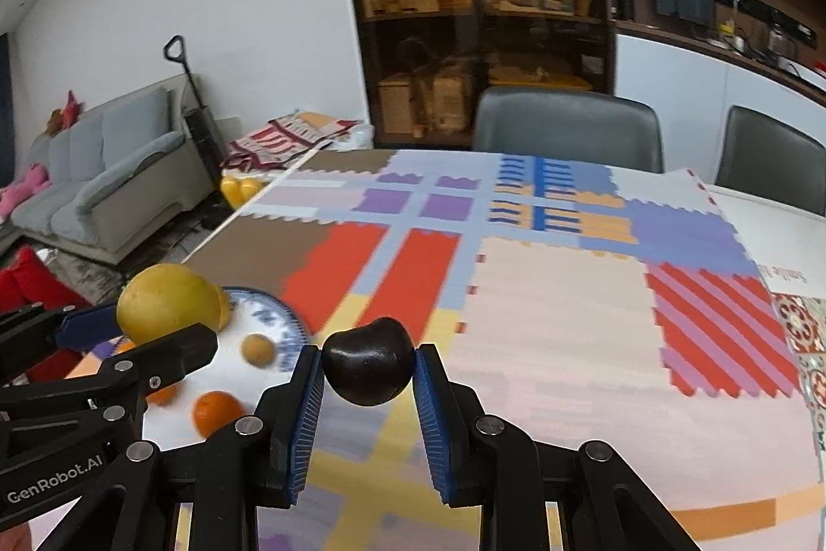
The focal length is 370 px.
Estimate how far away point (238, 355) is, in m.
0.30
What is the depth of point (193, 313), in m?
0.15
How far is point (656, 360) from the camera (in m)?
0.23
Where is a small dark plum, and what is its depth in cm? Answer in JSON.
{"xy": [370, 370], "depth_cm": 10.3}
